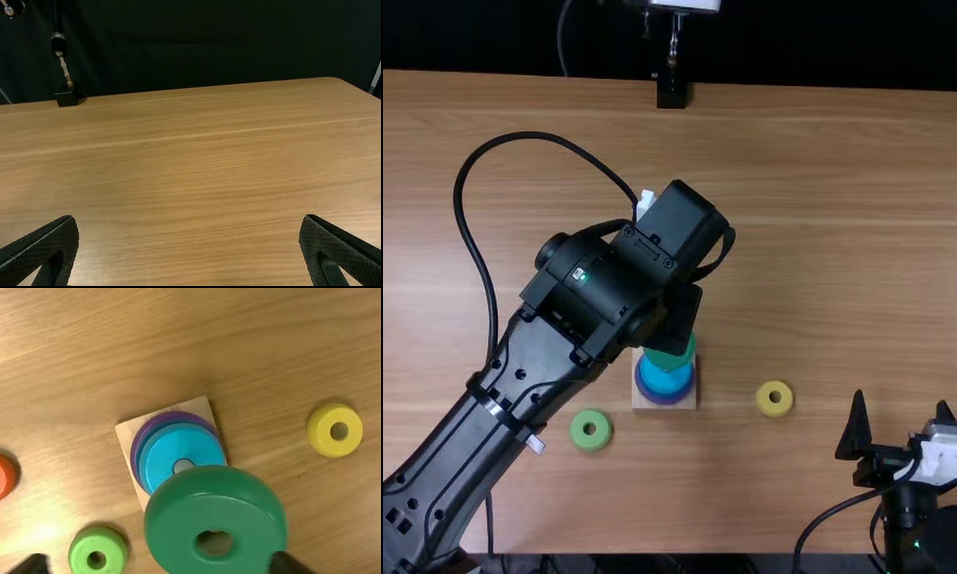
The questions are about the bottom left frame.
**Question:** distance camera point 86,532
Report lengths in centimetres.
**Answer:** 32.4 cm

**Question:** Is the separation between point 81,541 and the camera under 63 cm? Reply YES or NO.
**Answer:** YES

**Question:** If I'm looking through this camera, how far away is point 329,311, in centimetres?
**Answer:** 35.4 cm

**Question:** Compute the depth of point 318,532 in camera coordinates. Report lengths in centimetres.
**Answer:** 37.2 cm

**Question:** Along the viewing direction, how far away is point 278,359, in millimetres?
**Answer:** 351 mm

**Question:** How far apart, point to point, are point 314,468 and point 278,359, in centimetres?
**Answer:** 11.0 cm

